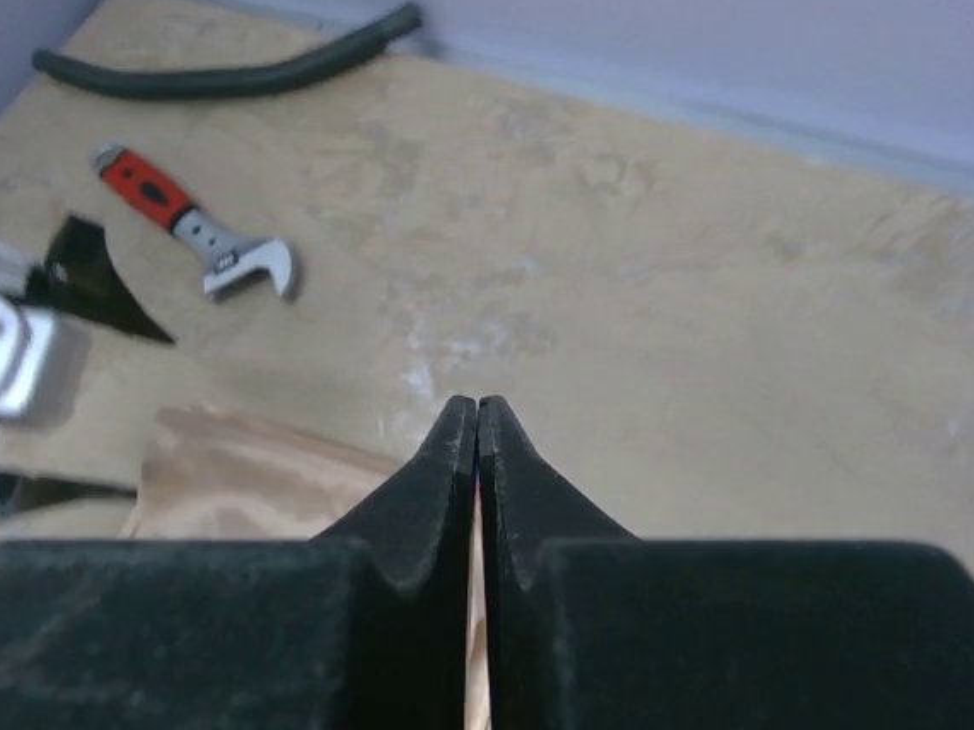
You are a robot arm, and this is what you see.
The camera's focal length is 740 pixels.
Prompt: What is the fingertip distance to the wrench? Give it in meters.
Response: around 0.424 m

